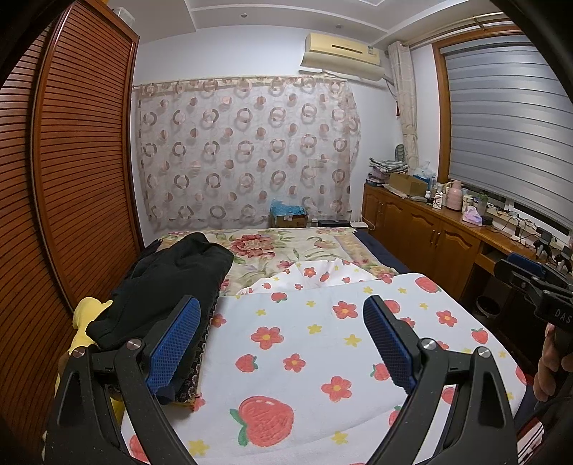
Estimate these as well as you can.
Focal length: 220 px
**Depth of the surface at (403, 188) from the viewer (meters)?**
1.66

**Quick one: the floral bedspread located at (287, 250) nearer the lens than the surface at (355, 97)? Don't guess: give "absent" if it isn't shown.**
yep

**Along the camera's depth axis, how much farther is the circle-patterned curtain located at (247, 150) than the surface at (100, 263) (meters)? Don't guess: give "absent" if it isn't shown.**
1.17

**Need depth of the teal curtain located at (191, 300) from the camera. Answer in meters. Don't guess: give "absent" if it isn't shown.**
absent

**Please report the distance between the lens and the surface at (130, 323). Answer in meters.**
0.22

